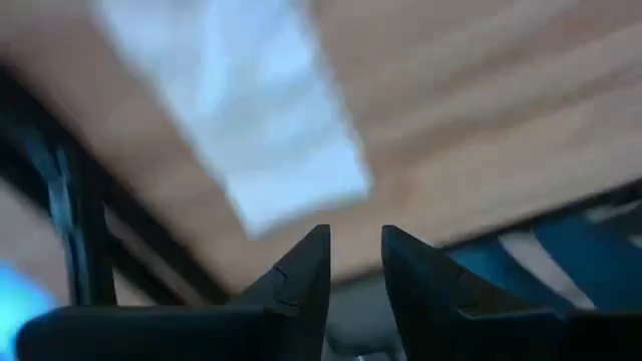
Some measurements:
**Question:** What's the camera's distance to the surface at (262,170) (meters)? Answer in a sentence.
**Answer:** The distance between the lens and the surface at (262,170) is 0.297 m.

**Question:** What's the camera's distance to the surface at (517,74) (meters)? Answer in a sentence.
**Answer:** The distance between the lens and the surface at (517,74) is 0.237 m.

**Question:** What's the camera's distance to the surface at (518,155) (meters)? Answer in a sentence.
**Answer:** The distance between the lens and the surface at (518,155) is 0.276 m.

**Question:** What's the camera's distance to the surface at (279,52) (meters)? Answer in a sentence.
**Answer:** The distance between the lens and the surface at (279,52) is 0.228 m.

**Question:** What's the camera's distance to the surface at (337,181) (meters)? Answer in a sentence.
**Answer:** The distance between the lens and the surface at (337,181) is 0.299 m.

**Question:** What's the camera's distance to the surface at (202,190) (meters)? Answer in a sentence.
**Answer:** The distance between the lens and the surface at (202,190) is 0.311 m.

